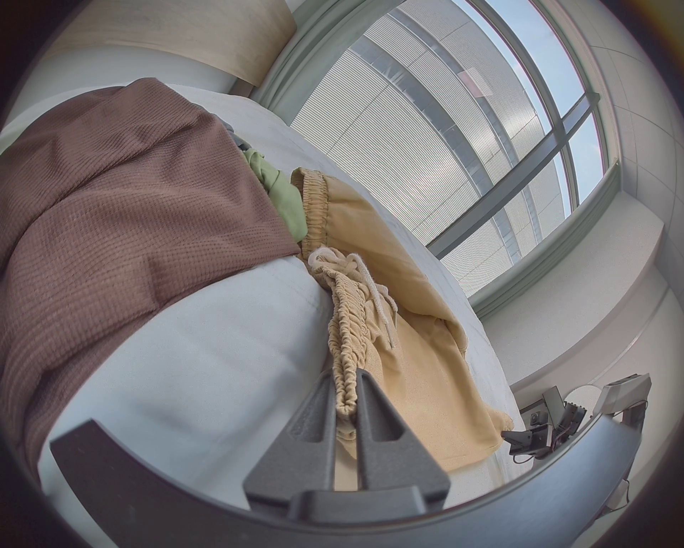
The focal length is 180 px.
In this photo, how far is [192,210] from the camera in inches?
3.35

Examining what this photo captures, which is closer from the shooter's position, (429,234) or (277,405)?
(277,405)

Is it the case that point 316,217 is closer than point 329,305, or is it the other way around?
point 329,305

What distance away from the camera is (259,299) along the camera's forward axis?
10.1 cm

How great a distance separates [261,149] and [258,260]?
0.332 m

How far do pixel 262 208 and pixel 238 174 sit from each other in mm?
35

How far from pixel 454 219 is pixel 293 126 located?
4.260 ft

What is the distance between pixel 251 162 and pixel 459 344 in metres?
0.371

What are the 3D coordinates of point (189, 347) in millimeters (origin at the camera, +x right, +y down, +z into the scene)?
(-61, 29, 58)

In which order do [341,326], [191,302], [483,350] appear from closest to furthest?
1. [191,302]
2. [341,326]
3. [483,350]

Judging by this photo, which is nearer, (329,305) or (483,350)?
(329,305)

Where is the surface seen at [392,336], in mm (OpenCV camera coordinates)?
(41, 50, 142)

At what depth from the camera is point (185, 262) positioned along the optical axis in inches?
2.82

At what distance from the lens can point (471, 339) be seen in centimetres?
54.1

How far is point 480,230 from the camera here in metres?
1.241

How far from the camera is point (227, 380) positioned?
0.065m

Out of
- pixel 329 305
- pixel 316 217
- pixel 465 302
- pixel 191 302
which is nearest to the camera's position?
pixel 191 302

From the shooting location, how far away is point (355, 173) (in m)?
1.067

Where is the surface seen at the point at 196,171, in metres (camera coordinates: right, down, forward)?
(-0.103, -0.073, 0.098)

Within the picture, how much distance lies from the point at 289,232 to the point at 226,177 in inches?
2.73

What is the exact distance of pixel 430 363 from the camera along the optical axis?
0.685 feet

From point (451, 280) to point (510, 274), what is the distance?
84.1 cm

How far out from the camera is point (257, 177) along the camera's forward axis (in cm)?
15.2
